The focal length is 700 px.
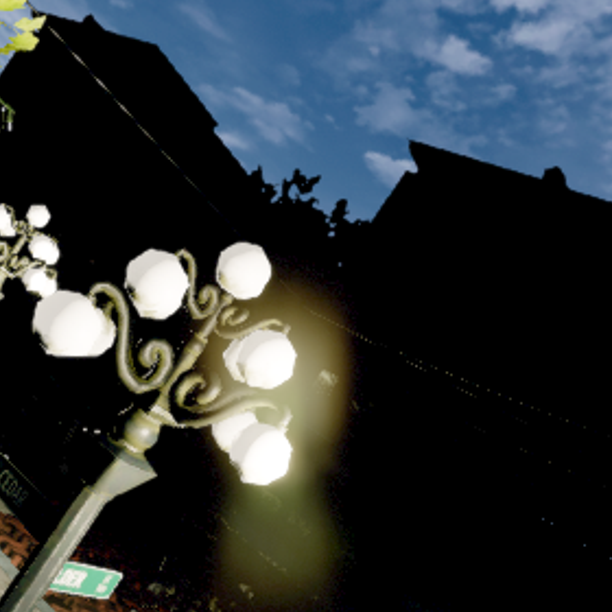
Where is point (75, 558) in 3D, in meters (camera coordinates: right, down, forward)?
(-3.43, 3.77, 9.68)

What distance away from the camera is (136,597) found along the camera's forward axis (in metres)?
9.70

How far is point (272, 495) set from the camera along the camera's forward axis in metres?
24.3

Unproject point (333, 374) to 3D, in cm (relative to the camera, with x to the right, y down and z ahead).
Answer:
(94, 276, 2570)

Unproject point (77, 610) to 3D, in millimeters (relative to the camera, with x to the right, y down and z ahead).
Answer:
(-2840, 3795, 7987)

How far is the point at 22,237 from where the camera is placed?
26.5 feet

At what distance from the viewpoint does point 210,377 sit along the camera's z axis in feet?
9.77

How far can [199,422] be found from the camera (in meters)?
2.91

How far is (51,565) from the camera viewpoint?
9.45 ft

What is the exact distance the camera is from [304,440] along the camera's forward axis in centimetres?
2458

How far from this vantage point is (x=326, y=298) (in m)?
21.7

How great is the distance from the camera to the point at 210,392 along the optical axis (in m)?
2.95
